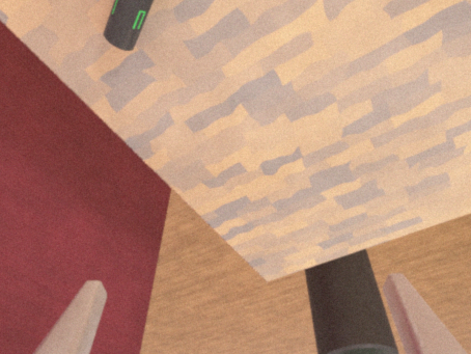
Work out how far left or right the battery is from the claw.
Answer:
left by 45 mm
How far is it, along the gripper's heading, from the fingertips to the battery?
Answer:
96 mm
